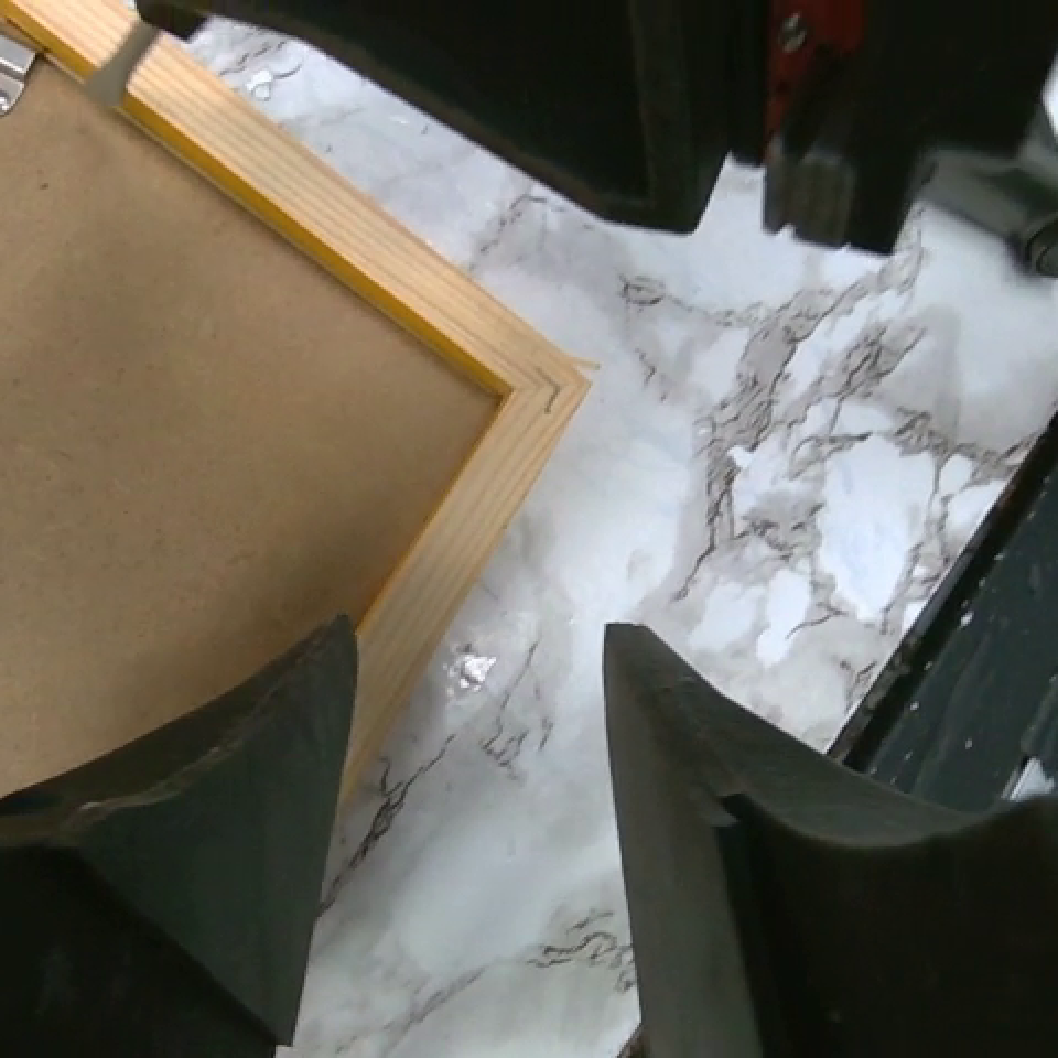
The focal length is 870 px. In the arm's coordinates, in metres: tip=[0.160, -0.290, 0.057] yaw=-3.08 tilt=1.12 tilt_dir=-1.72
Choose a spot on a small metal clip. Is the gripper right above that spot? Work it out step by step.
Small metal clip: at (9, 60)
Going straight down, the gripper lands at: (430, 658)
Error right in the picture ≈ -0.086 m
Error up in the picture ≈ 0.110 m
Picture right, in the arm's axes = (cos(yaw), sin(yaw)) = (cos(-3.08), sin(-3.08)) = (-0.998, -0.062)
Picture up, in the arm's axes = (-sin(yaw), cos(yaw)) = (0.062, -0.998)
Move = error right × picture right + error up × picture up = -0.086 × (-0.998, -0.062) + 0.110 × (0.062, -0.998) = (0.093, -0.104) m
New position = tip + move = (0.160, -0.290) + (0.093, -0.104) = (0.253, -0.394) m
Distance to move = √(0.093² + (-0.104)²) = 0.140 m
Lined up (within 0.02 m)? 0.140 ≥ 0.02, so no
